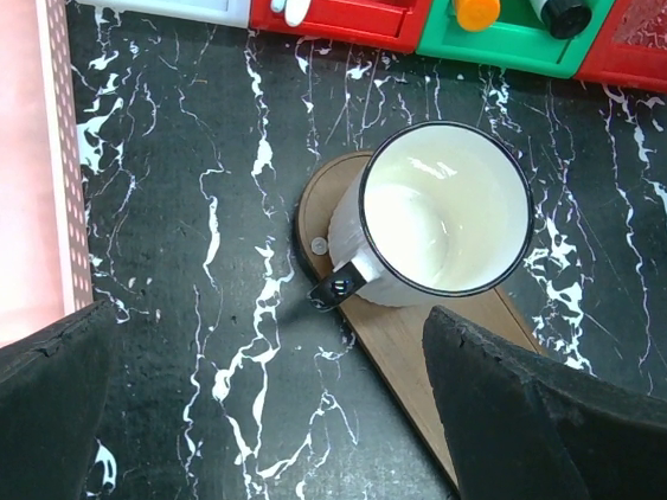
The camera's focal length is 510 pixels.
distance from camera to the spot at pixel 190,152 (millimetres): 358
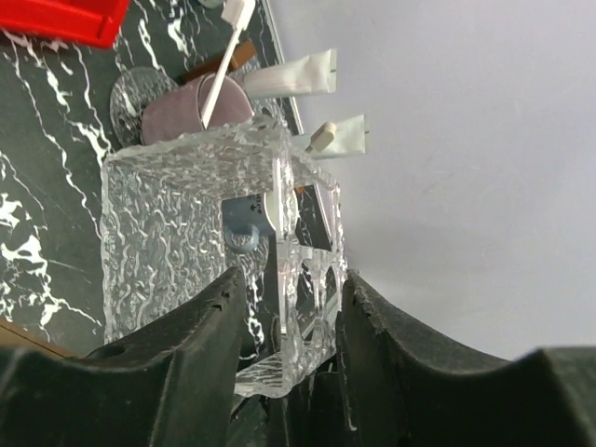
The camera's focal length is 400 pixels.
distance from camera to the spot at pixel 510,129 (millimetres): 632
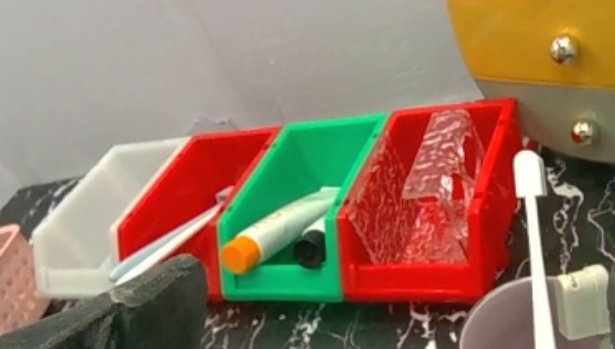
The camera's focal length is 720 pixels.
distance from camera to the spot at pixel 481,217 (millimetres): 504
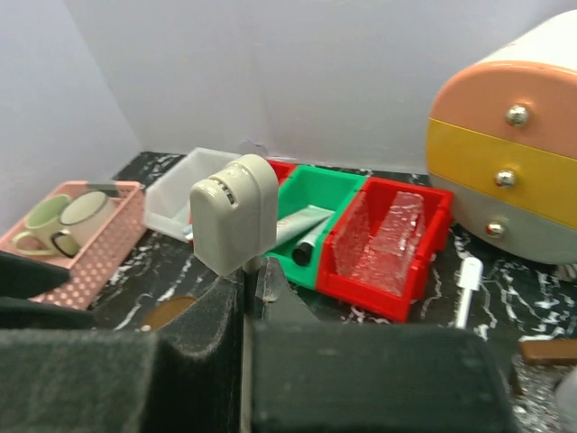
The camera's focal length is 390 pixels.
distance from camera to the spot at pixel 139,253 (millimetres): 682
